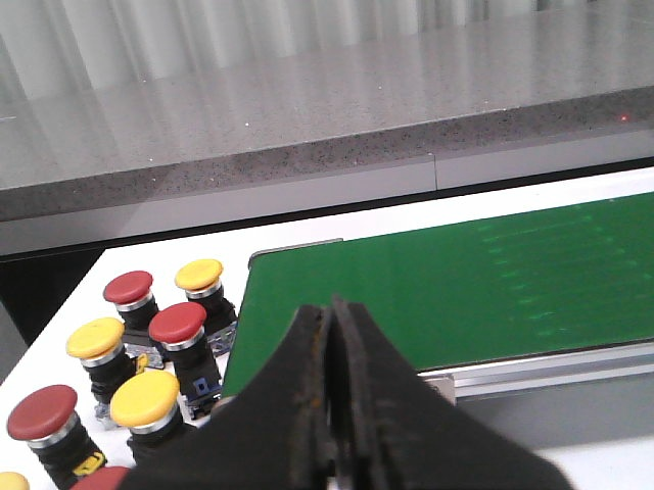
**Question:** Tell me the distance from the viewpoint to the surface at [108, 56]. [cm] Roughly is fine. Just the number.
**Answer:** 99

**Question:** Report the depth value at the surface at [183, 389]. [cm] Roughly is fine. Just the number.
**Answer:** 35

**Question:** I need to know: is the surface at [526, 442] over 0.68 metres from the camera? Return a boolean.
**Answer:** False

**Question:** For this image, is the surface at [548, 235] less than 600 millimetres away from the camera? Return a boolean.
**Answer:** True

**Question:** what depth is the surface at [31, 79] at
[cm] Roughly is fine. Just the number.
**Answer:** 101

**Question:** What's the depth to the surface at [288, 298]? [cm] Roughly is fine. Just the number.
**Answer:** 35

